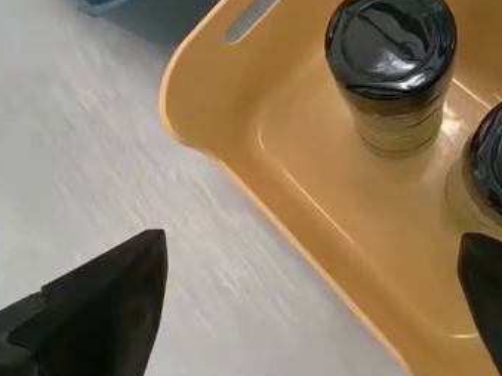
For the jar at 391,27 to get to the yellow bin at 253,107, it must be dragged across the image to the left.
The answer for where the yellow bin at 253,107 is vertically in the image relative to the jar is down.
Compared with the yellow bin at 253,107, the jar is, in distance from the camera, closer.
